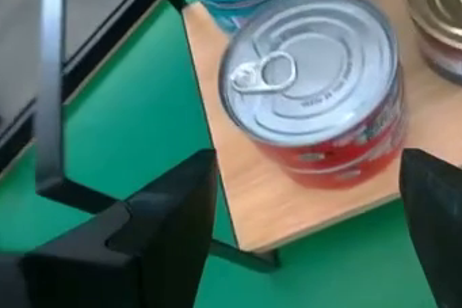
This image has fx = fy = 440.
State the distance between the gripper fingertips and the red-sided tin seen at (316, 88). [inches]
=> I'd put it at 4 inches.
